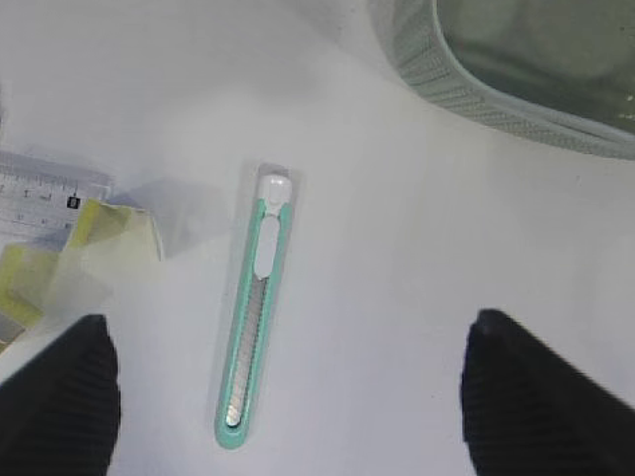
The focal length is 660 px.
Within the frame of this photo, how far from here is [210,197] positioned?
309 millimetres

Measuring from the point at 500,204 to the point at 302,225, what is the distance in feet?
0.332

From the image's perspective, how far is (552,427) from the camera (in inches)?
3.48

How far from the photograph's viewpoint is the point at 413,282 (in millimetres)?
328

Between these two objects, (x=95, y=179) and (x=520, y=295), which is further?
(x=520, y=295)

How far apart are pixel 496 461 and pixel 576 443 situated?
0.029 meters

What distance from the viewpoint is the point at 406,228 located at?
32.6cm

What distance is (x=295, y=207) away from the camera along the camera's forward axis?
316 millimetres

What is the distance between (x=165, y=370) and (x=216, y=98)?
0.425 ft

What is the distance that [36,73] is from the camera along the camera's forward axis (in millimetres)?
292

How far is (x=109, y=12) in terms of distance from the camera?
0.296 meters

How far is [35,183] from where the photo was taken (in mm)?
293

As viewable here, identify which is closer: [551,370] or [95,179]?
[551,370]

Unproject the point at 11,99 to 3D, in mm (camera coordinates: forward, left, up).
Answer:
(291, 138, 62)

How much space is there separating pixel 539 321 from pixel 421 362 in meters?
0.064

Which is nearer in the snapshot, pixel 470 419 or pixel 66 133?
pixel 470 419

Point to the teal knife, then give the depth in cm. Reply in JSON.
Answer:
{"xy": [253, 313], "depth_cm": 30.9}

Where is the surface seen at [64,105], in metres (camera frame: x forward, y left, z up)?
(0.295, 0.116, 0.061)
